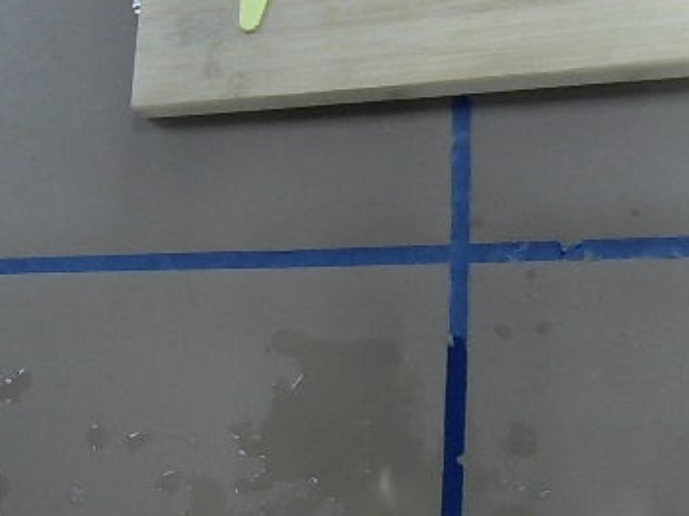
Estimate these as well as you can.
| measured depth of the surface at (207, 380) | 489 mm |
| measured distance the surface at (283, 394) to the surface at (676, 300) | 199 mm |
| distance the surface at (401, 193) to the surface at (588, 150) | 94 mm |
